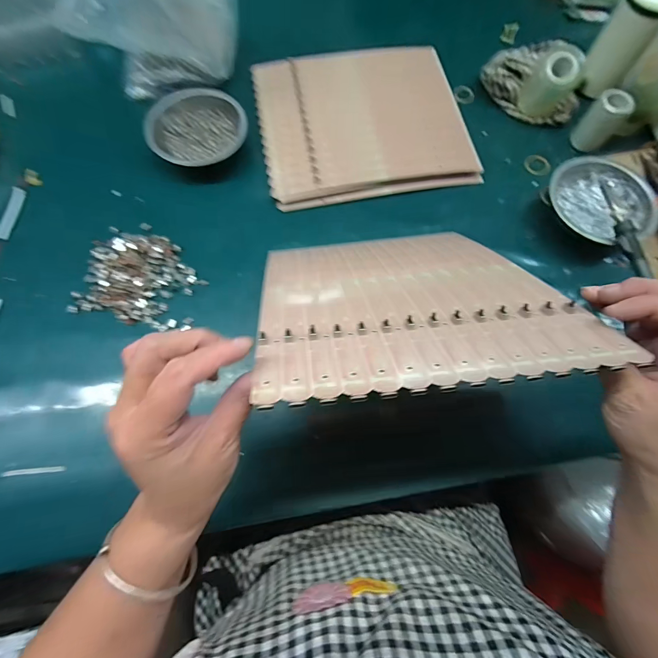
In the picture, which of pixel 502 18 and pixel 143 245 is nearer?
pixel 143 245

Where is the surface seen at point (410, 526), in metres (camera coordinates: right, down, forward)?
(0.094, 0.228, 0.394)

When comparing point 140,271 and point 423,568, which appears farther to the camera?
point 140,271

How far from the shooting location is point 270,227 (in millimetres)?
443

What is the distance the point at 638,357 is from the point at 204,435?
0.265 metres

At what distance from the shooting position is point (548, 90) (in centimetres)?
46.1

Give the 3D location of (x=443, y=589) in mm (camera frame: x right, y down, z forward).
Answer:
(81, 185, 242)

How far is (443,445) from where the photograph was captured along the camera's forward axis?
1.169 feet

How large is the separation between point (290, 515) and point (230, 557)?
0.126 meters

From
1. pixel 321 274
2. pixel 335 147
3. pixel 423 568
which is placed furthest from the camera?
pixel 335 147

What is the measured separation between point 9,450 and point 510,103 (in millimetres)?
758

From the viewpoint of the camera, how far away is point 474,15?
0.589m

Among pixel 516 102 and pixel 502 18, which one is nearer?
pixel 516 102

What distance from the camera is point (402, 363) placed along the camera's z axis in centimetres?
21.1

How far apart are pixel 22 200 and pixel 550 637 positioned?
693 millimetres

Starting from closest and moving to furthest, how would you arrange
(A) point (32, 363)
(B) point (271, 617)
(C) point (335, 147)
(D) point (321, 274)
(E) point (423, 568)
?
(B) point (271, 617) → (E) point (423, 568) → (D) point (321, 274) → (A) point (32, 363) → (C) point (335, 147)

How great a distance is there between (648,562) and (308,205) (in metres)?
0.478

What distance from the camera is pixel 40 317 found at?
1.303 feet

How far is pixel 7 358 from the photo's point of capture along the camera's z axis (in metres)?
0.376

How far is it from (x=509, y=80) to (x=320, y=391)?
55.9 centimetres

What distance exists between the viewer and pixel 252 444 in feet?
1.222

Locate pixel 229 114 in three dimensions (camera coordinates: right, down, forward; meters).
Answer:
(-0.141, -0.303, 0.481)

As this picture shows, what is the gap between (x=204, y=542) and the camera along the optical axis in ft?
1.344
